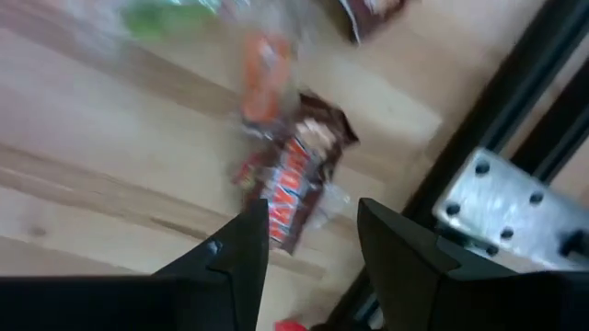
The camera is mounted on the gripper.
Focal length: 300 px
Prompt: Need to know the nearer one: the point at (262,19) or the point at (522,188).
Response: The nearer one is the point at (262,19).

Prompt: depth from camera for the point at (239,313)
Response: Somewhere near 6.5 centimetres.

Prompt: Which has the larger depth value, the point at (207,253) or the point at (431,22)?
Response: The point at (431,22) is further.

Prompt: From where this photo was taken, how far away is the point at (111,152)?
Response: 16.3 centimetres from the camera.

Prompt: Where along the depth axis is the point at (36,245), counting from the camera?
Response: 17.6 centimetres or so.

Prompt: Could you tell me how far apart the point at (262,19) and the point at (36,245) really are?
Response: That's roughly 18.4 centimetres.

